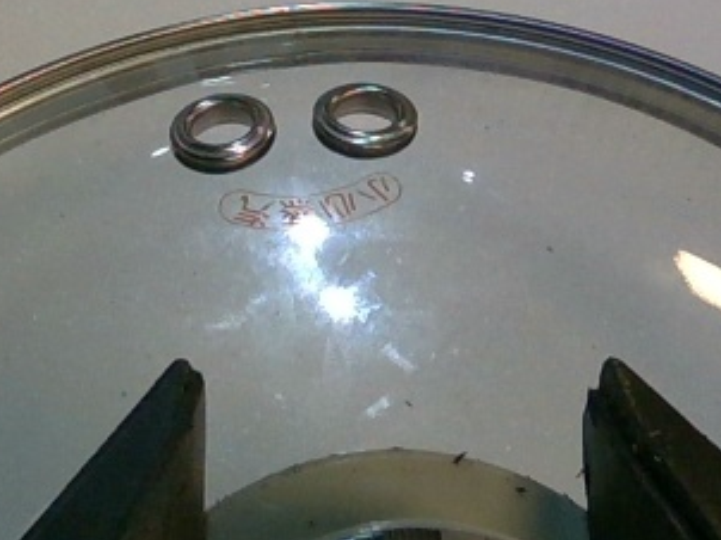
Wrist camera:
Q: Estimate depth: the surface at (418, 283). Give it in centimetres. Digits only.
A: 18.4
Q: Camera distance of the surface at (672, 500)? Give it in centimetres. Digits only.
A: 8.2
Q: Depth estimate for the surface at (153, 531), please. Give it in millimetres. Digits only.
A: 76
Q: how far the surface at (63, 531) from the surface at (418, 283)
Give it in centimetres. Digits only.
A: 11.7
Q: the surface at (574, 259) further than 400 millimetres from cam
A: No
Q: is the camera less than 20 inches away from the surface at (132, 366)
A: Yes
